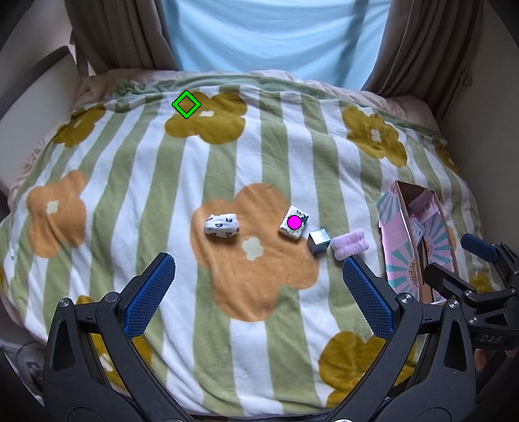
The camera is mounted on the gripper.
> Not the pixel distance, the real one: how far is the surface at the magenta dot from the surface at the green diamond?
About 52.8cm, straight-line.
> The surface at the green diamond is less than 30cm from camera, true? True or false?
false
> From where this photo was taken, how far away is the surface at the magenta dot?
It's roughly 42.5cm from the lens.
